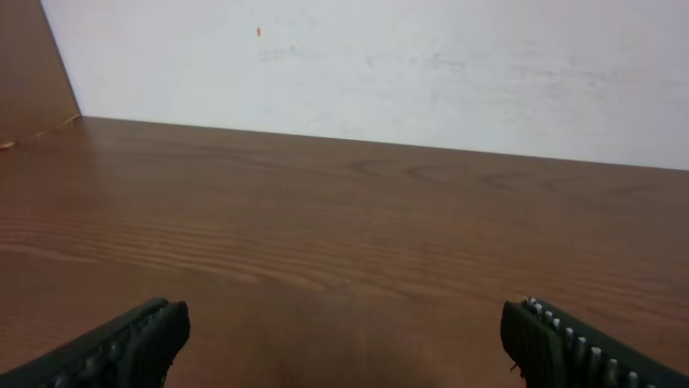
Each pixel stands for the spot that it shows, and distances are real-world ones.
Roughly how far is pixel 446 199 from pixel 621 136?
355 millimetres

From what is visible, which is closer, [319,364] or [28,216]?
[319,364]

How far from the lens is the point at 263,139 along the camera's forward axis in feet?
1.979

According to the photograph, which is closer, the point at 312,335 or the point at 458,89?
the point at 312,335

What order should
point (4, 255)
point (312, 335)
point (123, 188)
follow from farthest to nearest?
point (123, 188), point (4, 255), point (312, 335)

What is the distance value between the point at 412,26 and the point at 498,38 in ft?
0.426

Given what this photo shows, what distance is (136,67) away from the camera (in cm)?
59.4

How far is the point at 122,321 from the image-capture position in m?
0.076

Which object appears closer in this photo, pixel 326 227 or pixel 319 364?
pixel 319 364

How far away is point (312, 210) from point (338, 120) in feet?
0.763

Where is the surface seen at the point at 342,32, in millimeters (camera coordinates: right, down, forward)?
(-7, -248, 536)

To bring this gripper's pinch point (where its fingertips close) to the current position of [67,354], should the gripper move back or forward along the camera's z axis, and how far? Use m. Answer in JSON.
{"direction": "back", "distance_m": 0.033}

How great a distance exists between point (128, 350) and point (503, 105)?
605mm

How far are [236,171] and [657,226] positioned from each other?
1.851ft

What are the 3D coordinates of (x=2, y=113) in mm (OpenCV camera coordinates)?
(-514, -120, 517)

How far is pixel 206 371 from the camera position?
0.826 feet

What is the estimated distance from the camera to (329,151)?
1.903 ft

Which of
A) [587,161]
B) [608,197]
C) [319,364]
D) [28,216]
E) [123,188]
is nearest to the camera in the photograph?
[319,364]

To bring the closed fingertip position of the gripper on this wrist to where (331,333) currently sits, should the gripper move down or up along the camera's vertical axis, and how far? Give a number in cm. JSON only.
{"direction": "down", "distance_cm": 8.0}

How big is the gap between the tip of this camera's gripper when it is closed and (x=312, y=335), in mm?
205

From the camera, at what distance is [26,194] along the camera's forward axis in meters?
0.425

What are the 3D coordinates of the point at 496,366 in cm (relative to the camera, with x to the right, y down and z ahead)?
(11.5, 13.3, 26.7)

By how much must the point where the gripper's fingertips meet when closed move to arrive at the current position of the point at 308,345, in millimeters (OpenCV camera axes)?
(-30, 85, 179)

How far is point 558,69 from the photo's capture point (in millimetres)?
533

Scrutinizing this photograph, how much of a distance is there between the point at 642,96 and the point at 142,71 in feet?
2.679

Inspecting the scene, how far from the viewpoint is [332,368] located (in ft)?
0.851

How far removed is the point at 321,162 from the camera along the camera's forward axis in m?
0.544
